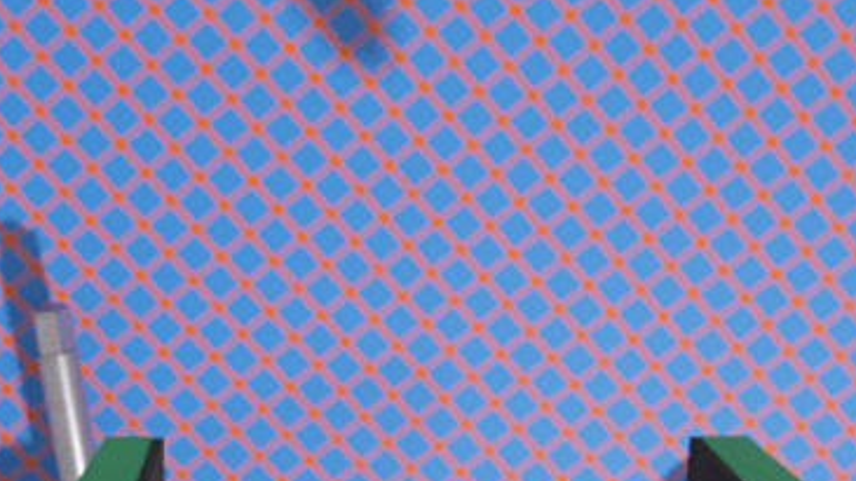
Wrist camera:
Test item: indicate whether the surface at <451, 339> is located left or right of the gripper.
Right

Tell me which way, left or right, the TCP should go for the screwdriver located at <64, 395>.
Left

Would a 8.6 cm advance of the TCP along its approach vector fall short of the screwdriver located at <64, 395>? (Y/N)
N

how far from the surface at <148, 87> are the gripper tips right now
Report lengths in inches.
4.2 in

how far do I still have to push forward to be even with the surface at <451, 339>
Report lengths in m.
0.070 m

